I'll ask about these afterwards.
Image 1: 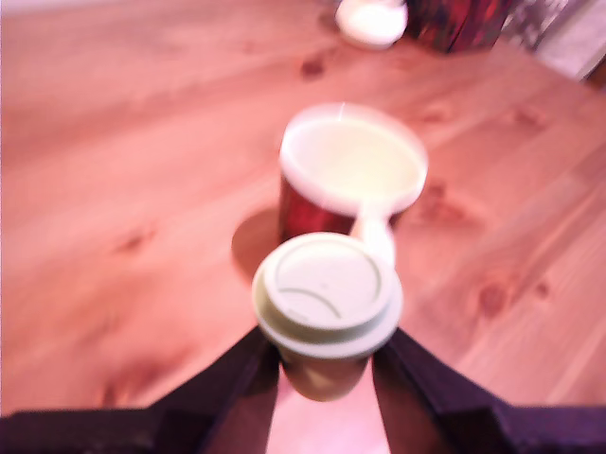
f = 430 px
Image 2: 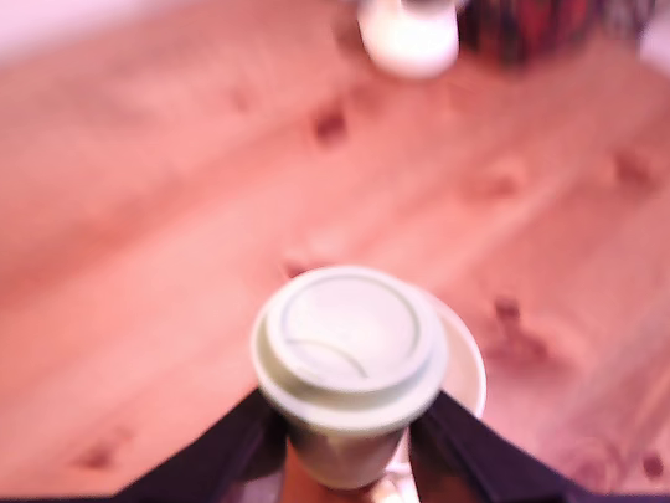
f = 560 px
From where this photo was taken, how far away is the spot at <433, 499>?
4.1 inches.
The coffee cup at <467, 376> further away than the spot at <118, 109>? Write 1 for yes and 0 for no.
0
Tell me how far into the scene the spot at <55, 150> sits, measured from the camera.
15.0 inches.
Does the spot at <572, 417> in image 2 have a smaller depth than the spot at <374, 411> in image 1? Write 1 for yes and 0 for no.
0
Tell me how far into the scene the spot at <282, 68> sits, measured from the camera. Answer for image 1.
17.2 inches.
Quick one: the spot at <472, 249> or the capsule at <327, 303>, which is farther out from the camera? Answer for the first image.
The spot at <472, 249>.
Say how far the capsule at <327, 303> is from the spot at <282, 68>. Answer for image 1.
15.2 inches.
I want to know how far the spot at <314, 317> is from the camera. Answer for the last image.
4.0 inches.
